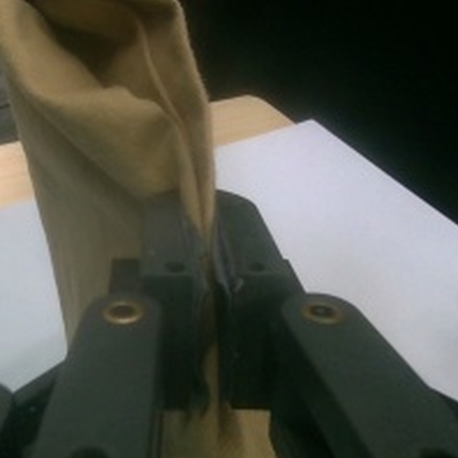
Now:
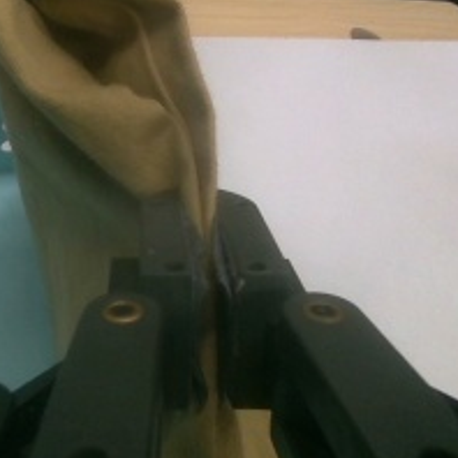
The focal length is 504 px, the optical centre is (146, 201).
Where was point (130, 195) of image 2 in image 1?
moved
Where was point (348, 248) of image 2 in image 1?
hidden
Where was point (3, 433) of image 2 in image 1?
on the gripper
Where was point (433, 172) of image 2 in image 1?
hidden
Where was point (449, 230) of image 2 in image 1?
hidden
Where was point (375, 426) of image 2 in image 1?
on the gripper
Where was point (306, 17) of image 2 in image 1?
hidden
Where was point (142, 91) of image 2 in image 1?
moved
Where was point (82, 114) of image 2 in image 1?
moved
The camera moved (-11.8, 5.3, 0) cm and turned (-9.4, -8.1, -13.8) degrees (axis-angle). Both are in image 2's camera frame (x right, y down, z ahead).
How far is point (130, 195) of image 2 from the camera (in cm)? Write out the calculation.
Same point in image 1: it moved, so can't triangulate
Depth ≈ 11.2 cm
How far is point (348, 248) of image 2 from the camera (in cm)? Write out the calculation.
Same point in image 1: hidden, so can't triangulate
Depth ≈ 33.8 cm
